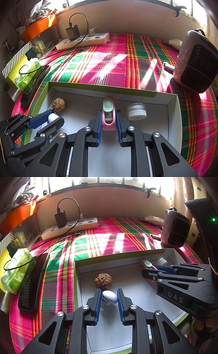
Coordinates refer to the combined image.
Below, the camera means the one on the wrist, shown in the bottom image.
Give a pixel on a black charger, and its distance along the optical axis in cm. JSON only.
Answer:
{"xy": [61, 219], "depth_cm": 25.2}

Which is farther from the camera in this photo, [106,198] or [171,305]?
[106,198]

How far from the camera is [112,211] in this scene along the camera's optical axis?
1.316 feet

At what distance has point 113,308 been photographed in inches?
4.68

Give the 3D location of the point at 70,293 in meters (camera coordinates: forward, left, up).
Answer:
(0.134, 0.068, -0.043)

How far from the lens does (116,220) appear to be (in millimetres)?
377

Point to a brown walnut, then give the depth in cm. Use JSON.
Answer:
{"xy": [103, 281], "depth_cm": 12.4}

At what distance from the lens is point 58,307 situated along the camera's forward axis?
11.5 cm

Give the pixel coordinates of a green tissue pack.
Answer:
[16,271]

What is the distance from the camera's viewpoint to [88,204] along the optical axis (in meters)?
0.34

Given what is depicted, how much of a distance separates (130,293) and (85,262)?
0.10 m

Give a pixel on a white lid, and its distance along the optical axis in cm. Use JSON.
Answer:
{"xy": [162, 261], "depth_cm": 15.0}

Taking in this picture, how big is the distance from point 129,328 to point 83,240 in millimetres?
249

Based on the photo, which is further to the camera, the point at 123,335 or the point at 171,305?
the point at 171,305

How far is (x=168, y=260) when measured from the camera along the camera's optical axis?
0.19 m

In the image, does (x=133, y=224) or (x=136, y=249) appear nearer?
(x=136, y=249)

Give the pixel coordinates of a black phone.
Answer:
[34,282]

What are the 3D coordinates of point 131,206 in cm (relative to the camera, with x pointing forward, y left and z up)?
(38.7, -13.8, 38.2)

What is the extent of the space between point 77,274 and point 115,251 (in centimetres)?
10.9

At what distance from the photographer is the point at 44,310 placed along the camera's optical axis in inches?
4.20

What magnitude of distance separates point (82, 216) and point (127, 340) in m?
0.41

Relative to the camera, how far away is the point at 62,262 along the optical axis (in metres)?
0.18
